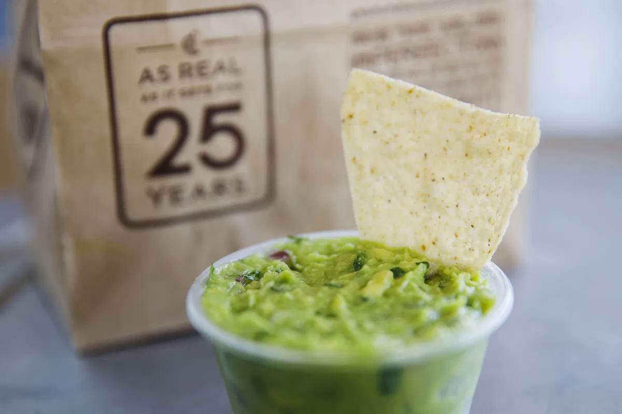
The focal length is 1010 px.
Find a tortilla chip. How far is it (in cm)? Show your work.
Location: (432, 168)
Edges: (344, 101), (507, 226)
Size in the image = √((507 − 344)² + (226 − 101)²) = 205 px
True size ≈ 5.1 cm
Depth = focal length × true size / size in the image = 1010 × 5.1 / 205 = 25.1 cm
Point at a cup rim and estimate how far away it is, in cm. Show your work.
Location: (327, 357)
Edges: (188, 314), (504, 320)
Size in the image = √((504 − 188)² + (320 − 314)²) = 316 px
True size ≈ 7.0 cm
Depth = focal length × true size / size in the image = 1010 × 7.0 / 316 = 22.4 cm
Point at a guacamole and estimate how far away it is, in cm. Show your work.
Location: (343, 296)
Edges: (204, 294), (492, 299)
Size in the image = √((492 − 204)² + (299 − 294)²) = 288 px
True size ≈ 6.7 cm
Depth = focal length × true size / size in the image = 1010 × 6.7 / 288 = 23.5 cm
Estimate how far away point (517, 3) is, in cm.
34.4
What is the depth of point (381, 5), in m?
0.328
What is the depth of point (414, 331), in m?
0.221
